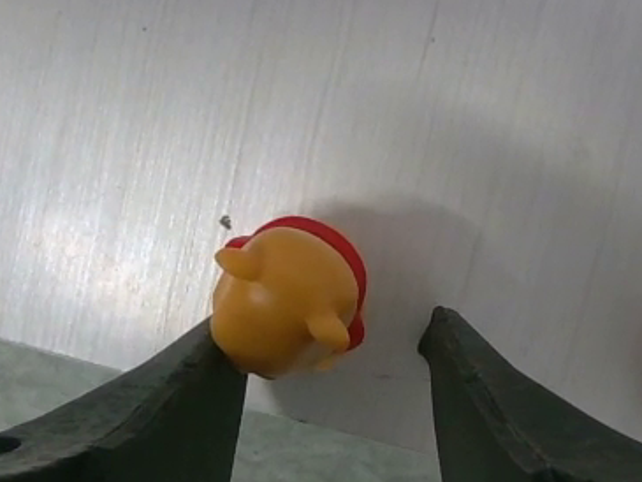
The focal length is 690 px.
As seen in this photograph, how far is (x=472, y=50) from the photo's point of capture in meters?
0.146

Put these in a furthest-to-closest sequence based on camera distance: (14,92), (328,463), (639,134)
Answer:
(328,463) → (14,92) → (639,134)

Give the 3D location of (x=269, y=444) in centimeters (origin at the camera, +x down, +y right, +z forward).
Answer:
(6.6, -1.6, 22.7)

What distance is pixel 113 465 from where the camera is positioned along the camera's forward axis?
0.073 meters

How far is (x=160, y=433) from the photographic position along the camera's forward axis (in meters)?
0.089

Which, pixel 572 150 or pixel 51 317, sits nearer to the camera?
pixel 572 150

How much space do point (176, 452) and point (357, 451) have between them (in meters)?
0.136

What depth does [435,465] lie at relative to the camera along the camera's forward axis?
0.716 feet

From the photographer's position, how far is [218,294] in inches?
4.91

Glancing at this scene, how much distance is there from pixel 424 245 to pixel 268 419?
103 mm

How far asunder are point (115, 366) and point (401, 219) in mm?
75

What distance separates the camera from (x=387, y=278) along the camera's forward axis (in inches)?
5.98

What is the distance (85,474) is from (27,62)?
0.124 m

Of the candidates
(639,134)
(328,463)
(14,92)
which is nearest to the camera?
(639,134)

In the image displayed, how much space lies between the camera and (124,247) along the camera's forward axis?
0.530 ft

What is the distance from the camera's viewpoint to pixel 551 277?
146 mm

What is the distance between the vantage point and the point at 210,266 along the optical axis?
0.158 metres

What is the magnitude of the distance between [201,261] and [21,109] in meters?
0.055

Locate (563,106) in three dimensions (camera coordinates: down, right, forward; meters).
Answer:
(-0.028, 0.051, 0.143)

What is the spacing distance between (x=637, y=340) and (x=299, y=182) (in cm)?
8.0

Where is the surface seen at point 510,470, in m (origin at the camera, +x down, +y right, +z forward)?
(0.023, 0.019, 0.067)

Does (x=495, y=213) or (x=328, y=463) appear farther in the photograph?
(x=328, y=463)
